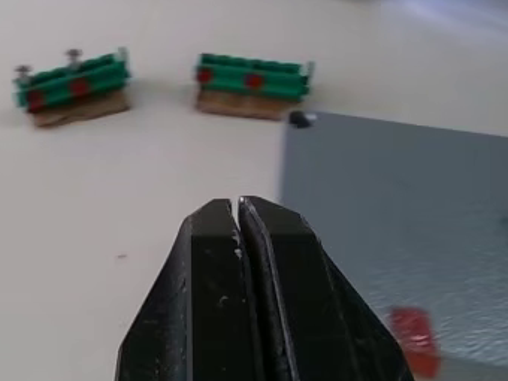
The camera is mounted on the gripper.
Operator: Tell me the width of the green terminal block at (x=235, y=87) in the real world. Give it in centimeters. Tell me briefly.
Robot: To grasp the green terminal block at (x=235, y=87), the gripper must open about 2.5 cm.
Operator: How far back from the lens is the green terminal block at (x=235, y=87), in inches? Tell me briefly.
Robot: The green terminal block at (x=235, y=87) is at a depth of 10.2 in.
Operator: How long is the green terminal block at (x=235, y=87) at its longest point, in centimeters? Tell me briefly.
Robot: The object referred to as the green terminal block at (x=235, y=87) is roughly 4.7 cm long.
